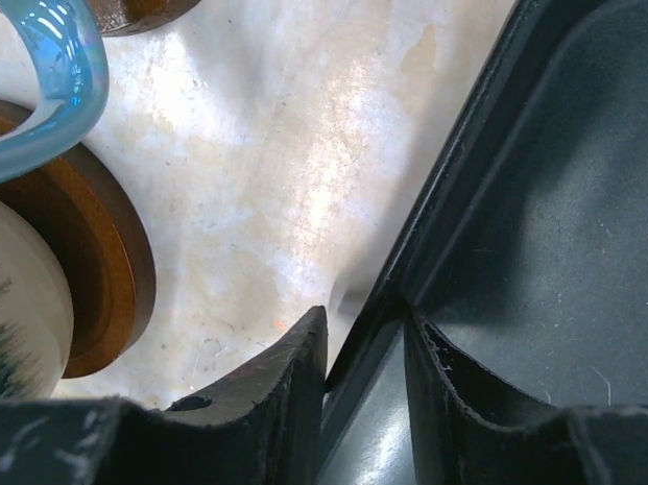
Would the hand remain short of the coasters at [113, 271] following a 3.3 centimetres forward move along its axis? True or false? false
State the lateral offset of the black tray at [645, 209] with respect to the gripper tips. Round it. Don't use digits. seven centimetres to the right
What's the z-distance of the black tray at [645, 209] from the camera? Round it. Don't use digits. twelve centimetres
Is the coasters at [113, 271] to the gripper's left or to its right? left
